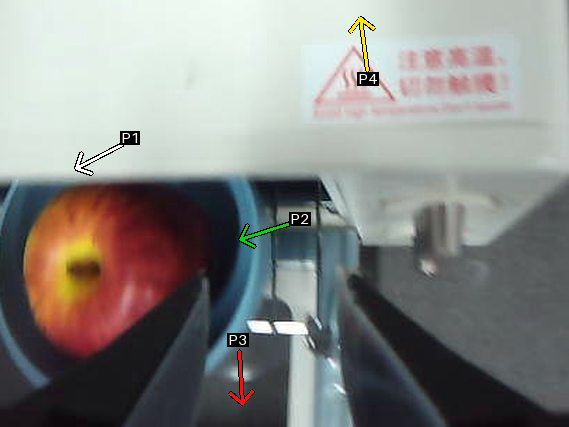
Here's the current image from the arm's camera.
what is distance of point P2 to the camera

Approximately 255mm.

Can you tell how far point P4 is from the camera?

Approximately 175mm.

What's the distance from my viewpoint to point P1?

Approximately 184mm.

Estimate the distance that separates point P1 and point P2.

Approximately 86mm.

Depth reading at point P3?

Approximately 369mm.

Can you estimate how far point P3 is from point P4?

Approximately 257mm.

